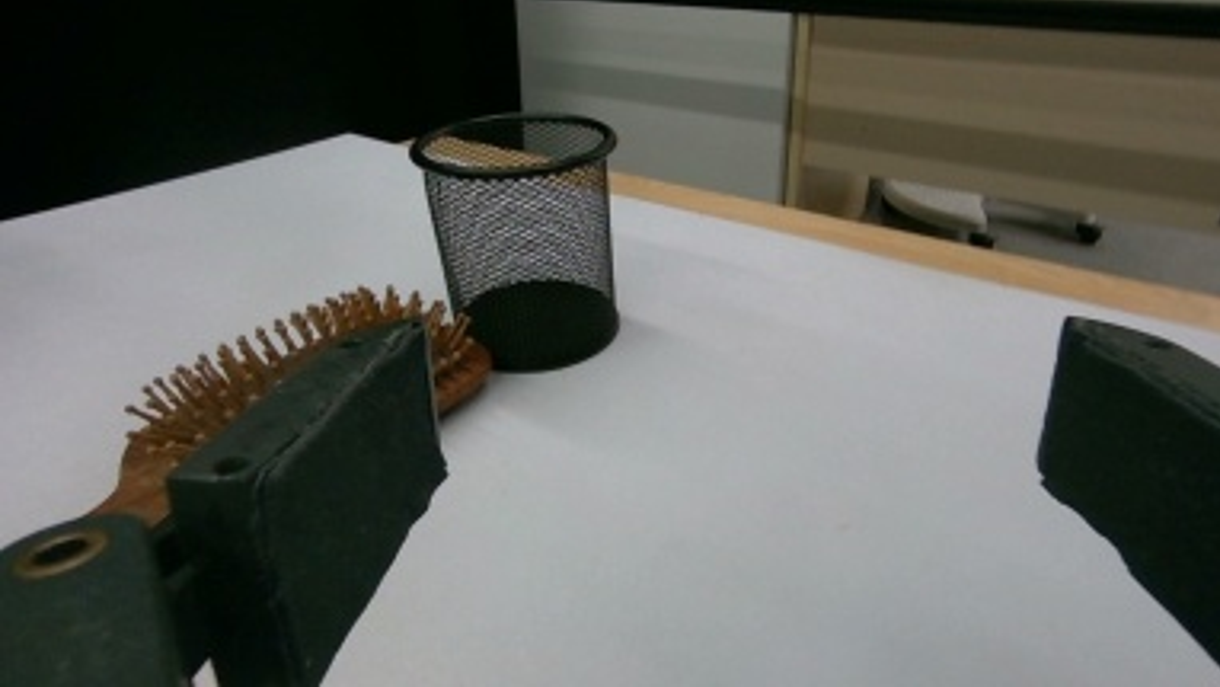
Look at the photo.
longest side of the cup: 127 mm.
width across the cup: 74 mm.
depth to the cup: 291 mm.
